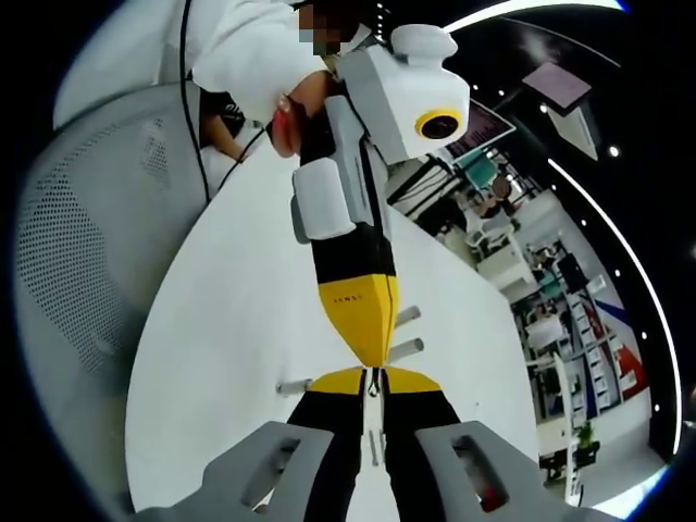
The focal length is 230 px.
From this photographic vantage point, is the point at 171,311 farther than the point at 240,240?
No

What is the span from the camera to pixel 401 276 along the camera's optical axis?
1.498 feet

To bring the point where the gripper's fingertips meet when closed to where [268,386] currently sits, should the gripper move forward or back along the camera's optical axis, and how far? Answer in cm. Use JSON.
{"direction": "forward", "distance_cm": 7.2}

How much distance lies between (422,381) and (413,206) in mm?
2140

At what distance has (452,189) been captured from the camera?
2.160 metres

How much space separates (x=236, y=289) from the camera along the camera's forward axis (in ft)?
0.754

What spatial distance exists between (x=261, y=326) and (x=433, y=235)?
233.0 cm

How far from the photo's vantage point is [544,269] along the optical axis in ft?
10.500

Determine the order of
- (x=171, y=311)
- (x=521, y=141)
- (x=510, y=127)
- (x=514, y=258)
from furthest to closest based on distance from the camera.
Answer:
(x=514, y=258), (x=521, y=141), (x=510, y=127), (x=171, y=311)

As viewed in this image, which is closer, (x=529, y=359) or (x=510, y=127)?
(x=510, y=127)

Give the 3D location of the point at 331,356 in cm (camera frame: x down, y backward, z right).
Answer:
(11.2, -26.5, -4.0)

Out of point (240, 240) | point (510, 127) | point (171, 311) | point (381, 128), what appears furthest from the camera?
point (510, 127)

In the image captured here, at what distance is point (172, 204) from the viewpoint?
186 millimetres

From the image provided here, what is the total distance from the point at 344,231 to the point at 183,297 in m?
0.208

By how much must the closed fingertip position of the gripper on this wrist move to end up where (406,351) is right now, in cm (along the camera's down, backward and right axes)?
(5.4, -16.2, 5.3)

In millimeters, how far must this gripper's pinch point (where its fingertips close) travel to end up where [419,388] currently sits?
49

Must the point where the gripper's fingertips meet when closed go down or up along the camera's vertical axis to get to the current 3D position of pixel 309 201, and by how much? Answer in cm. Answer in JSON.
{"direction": "up", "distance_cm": 8.6}

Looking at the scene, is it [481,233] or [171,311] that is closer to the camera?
[171,311]

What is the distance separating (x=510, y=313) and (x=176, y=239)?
1.193 meters

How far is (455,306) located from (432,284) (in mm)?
98

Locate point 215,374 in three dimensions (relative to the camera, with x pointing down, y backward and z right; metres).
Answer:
(0.105, -0.169, -0.142)

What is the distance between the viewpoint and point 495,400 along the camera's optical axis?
460mm

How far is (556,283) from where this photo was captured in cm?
291.7

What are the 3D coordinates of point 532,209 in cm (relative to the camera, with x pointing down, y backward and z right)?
(-142.0, -457.2, 428.7)

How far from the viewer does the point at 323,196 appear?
84mm

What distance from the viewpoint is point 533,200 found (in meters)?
4.551

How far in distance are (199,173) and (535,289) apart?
432.4 centimetres
